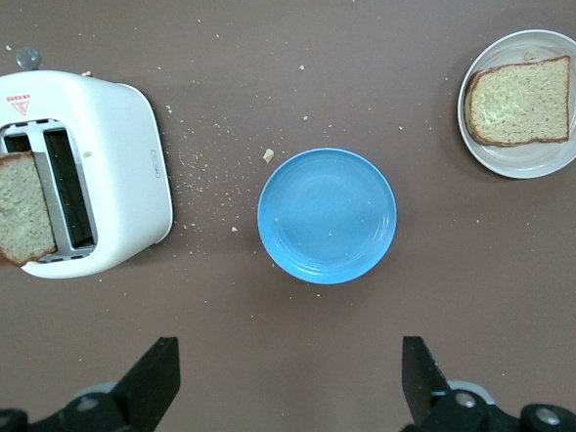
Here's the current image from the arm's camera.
> Taking max over x of the image's centre point and the white toaster, which would be picked, the object or the centre?
(A) the centre
(B) the object
(A) the centre
> To extend this photo's scene beyond the white toaster, continuing away from the gripper, should I add canvas on the right or left edge?
(A) right
(B) left
(B) left
